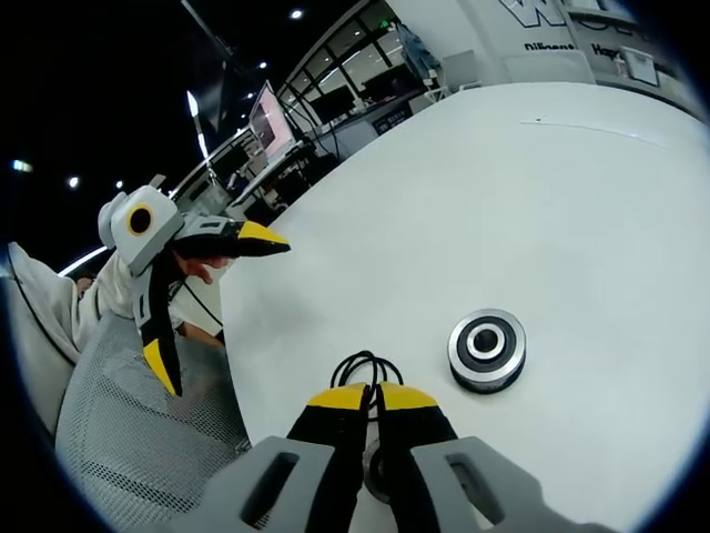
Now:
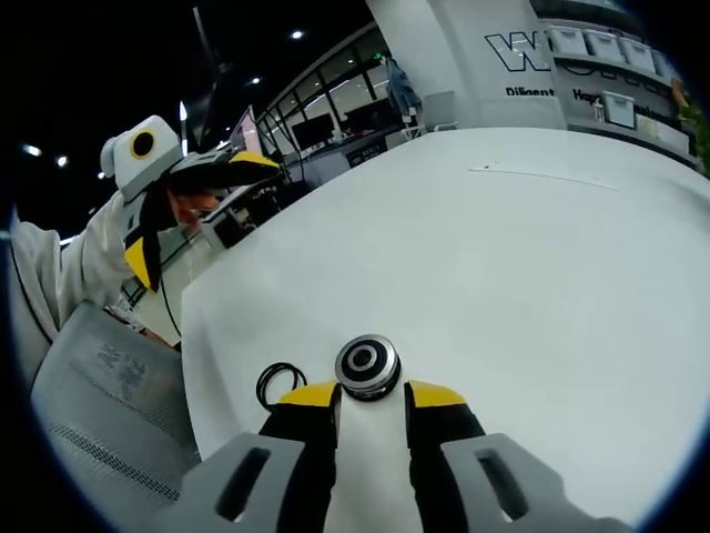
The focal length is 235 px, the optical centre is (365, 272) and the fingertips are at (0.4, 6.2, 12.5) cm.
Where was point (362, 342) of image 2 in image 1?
[480, 320]
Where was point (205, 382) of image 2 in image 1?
[258, 381]
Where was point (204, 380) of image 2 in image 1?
[256, 378]
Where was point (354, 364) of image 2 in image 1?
[475, 349]
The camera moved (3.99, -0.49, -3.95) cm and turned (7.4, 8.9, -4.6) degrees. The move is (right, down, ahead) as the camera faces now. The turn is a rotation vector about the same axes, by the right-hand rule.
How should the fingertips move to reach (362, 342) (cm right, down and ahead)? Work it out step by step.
Match in image 1: (480, 320)
Lens distortion: too large to triangulate
Estimated depth: about 15.3 cm
Right of the camera = (x - centre x) * depth / focal length = (362 - 365) * 15.3 / 235 = -0.2 cm
Down from the camera = (y - centre y) * depth / focal length = (342 - 272) * 15.3 / 235 = 4.6 cm
From the fingertips = (right, down, depth) - fingertips = (-0.2, 4.6, 15.3) - (0.4, 6.2, 12.5) = (-0.6, -1.6, 2.8) cm
Would the fingertips close on that exact spot? no
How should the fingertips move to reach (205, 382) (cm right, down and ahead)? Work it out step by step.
Match in image 1: (258, 381)
Lens distortion: too large to triangulate
Estimated depth: about 19.3 cm
Right of the camera: about -17.6 cm
Down from the camera: about 12.1 cm
From the fingertips = (right, down, depth) - fingertips = (-17.6, 12.1, 19.3) - (0.4, 6.2, 12.5) = (-18.0, 5.9, 6.8) cm
Would the fingertips close on that exact spot? no
